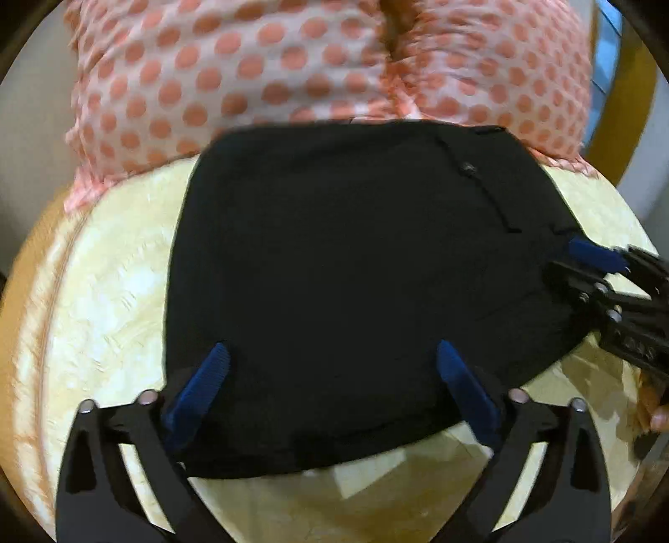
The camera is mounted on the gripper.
(1) Estimate how far from the lens the point at (512, 399) is. Roughly is fine.
Solution: Roughly 6 centimetres from the viewpoint.
(2) Estimate how far from the lens the point at (352, 443) is. Roughly is fine.
Solution: Roughly 9 centimetres from the viewpoint.
(3) Estimate how far from the lens the point at (249, 351) is. Roughly is fine.
Solution: Roughly 10 centimetres from the viewpoint.
(4) Estimate how far from the lens the point at (443, 453) is. Roughly is fine.
Solution: Roughly 9 centimetres from the viewpoint.
(5) Estimate how far from the lens the point at (142, 301) is. Roughly is fine.
Solution: Roughly 14 centimetres from the viewpoint.
(6) Estimate how far from the lens the point at (433, 136) is. Roughly is fine.
Solution: Roughly 20 centimetres from the viewpoint.
